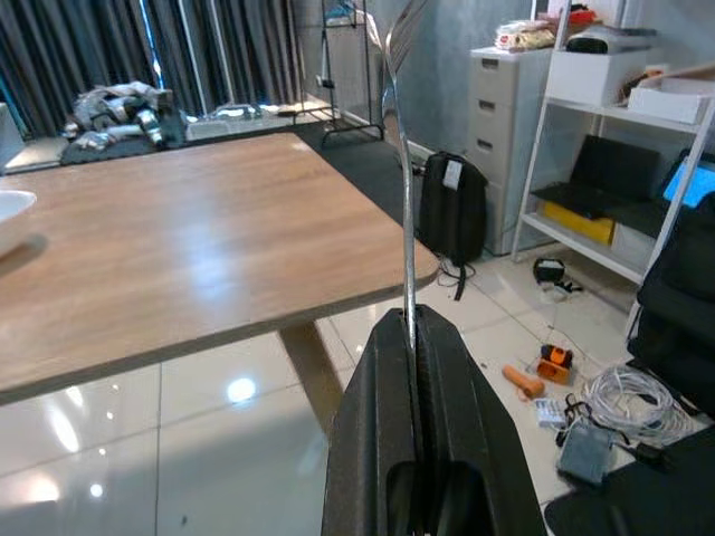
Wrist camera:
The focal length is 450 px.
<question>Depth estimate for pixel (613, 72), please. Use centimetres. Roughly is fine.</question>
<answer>123 centimetres</answer>
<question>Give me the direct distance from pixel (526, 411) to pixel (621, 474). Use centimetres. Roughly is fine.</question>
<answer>23 centimetres</answer>
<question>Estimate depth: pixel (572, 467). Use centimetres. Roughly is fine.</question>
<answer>91 centimetres</answer>
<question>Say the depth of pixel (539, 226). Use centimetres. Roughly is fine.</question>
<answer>154 centimetres</answer>
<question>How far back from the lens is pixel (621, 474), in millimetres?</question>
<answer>913 millimetres</answer>
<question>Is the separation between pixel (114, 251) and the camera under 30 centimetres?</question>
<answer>No</answer>
